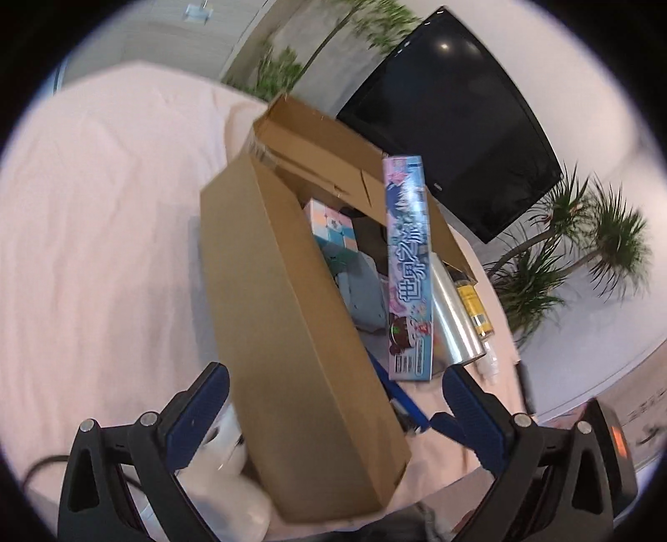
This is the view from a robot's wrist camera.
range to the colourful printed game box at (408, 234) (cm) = 19.0
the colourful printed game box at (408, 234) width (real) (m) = 0.031
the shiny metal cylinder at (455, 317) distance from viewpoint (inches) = 11.7
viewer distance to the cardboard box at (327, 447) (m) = 0.099
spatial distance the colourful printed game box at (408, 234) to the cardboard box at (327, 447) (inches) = 6.2
